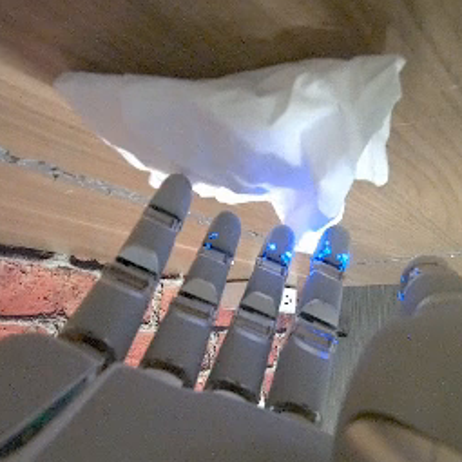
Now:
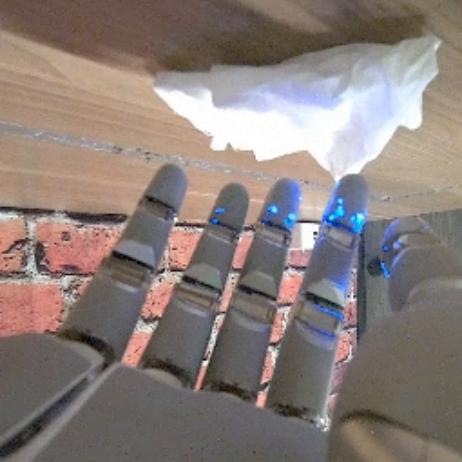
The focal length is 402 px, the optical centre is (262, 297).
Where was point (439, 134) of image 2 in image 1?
[405, 191]
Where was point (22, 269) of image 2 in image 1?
out of view
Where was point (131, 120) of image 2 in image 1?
[20, 113]
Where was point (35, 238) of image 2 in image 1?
out of view
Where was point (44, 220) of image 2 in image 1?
out of view
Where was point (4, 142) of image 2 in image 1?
out of view
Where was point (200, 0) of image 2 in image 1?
out of view
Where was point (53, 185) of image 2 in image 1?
out of view
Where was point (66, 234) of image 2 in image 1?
out of view
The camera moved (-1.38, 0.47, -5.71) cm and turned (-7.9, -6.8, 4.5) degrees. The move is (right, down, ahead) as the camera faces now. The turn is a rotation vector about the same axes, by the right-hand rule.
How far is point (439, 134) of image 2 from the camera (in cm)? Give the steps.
Same point in image 1: (405, 191)
Lens distortion: small, but non-square pixels can throw off triangulation
Depth ≈ 28.1 cm
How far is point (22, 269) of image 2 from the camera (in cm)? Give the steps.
Same point in image 1: out of view, so can't triangulate
Depth ≈ 47.5 cm
